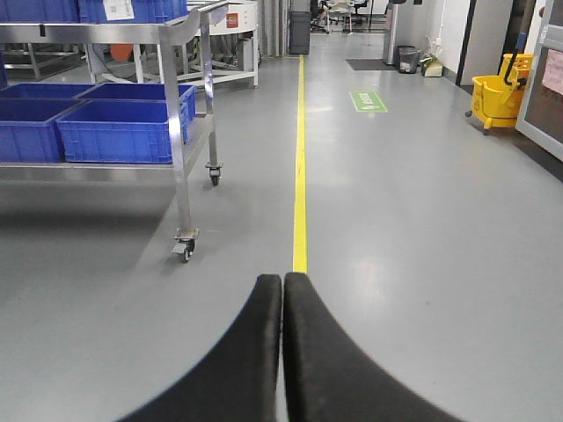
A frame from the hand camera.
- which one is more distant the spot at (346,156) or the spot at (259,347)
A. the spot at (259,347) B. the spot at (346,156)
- B
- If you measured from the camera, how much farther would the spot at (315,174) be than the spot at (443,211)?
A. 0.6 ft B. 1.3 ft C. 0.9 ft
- B
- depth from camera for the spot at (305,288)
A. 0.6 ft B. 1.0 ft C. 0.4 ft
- C
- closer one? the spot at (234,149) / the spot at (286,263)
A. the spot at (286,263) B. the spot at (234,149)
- A
